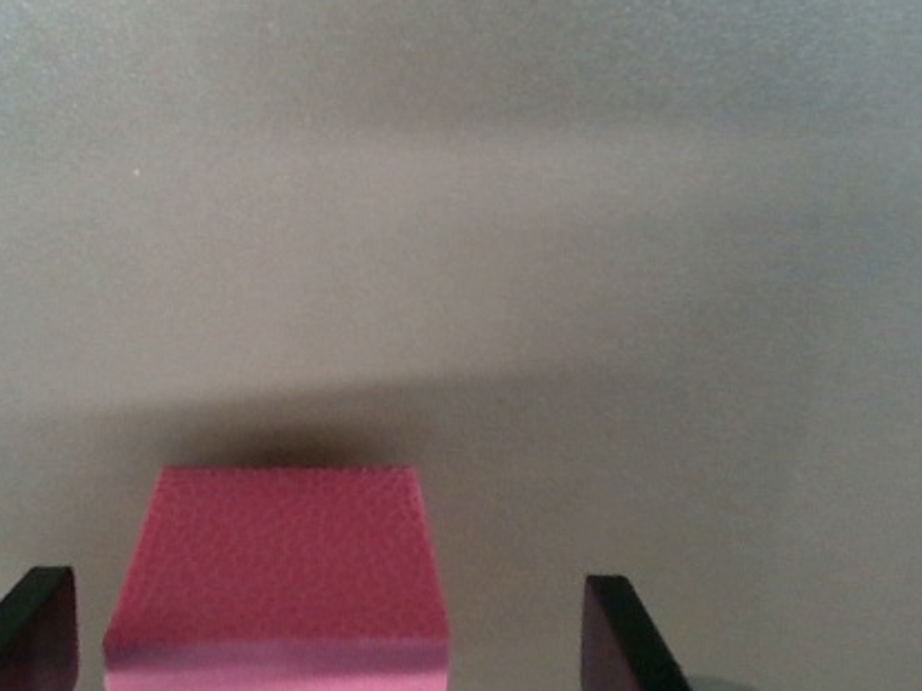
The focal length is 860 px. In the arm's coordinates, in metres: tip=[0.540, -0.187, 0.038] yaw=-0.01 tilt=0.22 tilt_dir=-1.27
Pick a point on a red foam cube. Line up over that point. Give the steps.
Red foam cube: pixel (278, 638)
Where the gripper would land: (330, 617)
Gap right in the image ≈ -0.009 m
Gap up in the image ≈ 0.010 m, after correcting for the viewing angle (in raw pixels, the point is below the landing spot)
Image right, in the arm's axes = (cos(yaw), sin(yaw)) = (cos(-0.01), sin(-0.01)) = (1.000, -0.010)
Image up, in the arm's axes = (-sin(yaw), cos(yaw)) = (0.010, 1.000)
Move = gap right × image right + gap up × image up = -0.009 × (1.000, -0.010) + 0.010 × (0.010, 1.000) = (-0.009, 0.010) m
Target = tip + move = (0.540, -0.187) + (-0.009, 0.010) = (0.531, -0.177) m
Distance to move = √((-0.009)² + 0.010²) = 0.013 m
Already lined up (within 0.02 m)? 0.013 < 0.02, so yes
